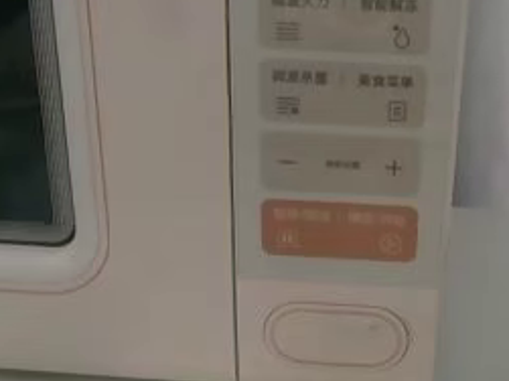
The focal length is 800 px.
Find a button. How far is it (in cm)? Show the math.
Pixel: (309, 333)
Endpoints: (266, 330), (407, 340)
Span in the image = sqrt((407 - 266)^2 + (340 - 330)^2) = 141 px
Physical span: about 5.7 cm
Depth = focal length * physical span / span in the image = 800 * 5.7 / 141 = 32.3 cm
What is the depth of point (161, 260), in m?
0.312
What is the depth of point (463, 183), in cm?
66.5
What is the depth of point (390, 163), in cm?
29.1
